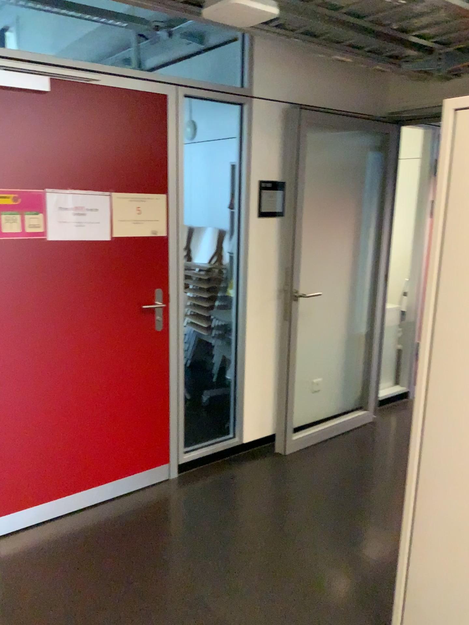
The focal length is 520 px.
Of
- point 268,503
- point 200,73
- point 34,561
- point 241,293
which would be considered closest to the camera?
point 34,561

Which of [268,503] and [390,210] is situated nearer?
[268,503]

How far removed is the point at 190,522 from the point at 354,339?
1.78 metres

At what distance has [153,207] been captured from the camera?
2643mm

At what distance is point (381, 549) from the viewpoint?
242 cm

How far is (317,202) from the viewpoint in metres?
3.28

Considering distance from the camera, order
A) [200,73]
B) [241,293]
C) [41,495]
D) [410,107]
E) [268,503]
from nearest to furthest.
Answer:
[41,495] < [268,503] < [241,293] < [410,107] < [200,73]

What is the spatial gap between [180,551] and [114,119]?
6.64ft

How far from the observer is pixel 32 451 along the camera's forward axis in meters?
2.49

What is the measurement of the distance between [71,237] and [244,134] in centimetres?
114

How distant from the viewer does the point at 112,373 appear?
267cm

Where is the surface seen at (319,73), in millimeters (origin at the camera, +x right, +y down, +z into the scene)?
(515, -1384, 3102)

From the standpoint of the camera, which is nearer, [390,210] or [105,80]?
[105,80]

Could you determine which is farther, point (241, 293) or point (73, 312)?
point (241, 293)

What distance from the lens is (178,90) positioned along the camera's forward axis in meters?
2.60

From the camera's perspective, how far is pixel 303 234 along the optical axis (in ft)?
10.6

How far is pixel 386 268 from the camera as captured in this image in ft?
12.1

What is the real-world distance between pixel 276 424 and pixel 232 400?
34cm

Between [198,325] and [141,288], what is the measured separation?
178 cm

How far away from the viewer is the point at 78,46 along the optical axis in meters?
4.65

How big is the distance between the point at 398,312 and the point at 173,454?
2100mm

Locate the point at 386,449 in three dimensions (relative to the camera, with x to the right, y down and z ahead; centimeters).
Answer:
(100, 95, 344)

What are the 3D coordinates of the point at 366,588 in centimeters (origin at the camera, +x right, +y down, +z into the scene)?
(56, 118, 218)
